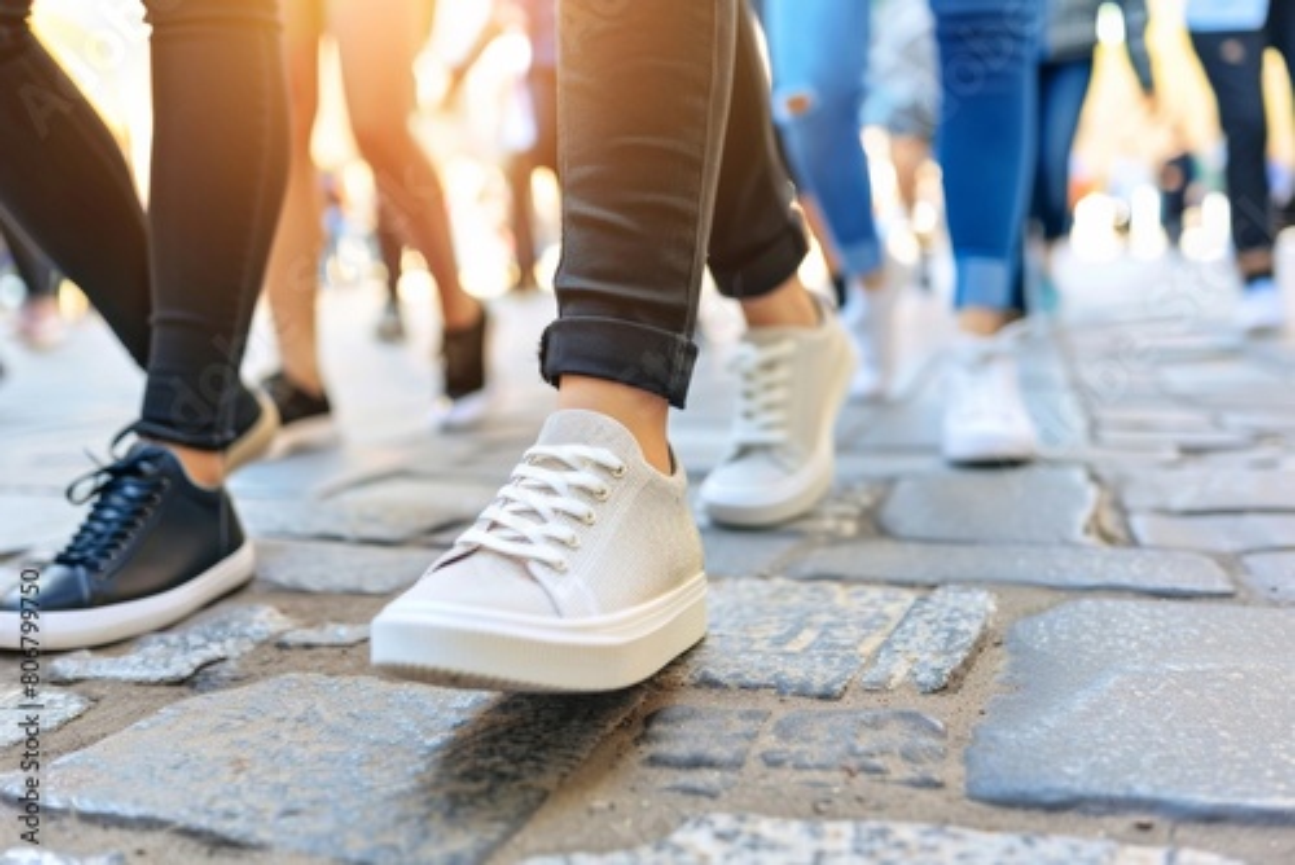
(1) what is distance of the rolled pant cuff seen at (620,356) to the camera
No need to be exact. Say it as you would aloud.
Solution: four feet
